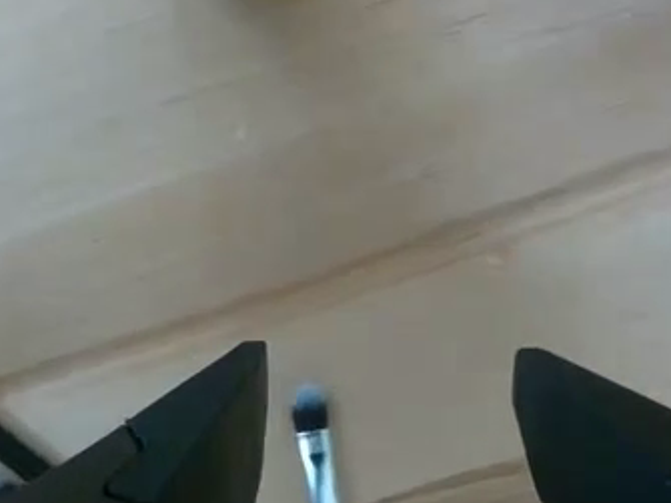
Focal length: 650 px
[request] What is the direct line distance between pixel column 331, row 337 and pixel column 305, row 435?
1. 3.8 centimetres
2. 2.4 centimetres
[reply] 2
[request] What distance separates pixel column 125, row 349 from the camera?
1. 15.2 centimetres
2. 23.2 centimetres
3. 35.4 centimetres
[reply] 1
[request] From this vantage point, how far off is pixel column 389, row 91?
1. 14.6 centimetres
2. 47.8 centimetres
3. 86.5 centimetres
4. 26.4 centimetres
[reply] 1
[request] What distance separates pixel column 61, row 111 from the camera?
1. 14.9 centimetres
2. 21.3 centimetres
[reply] 1
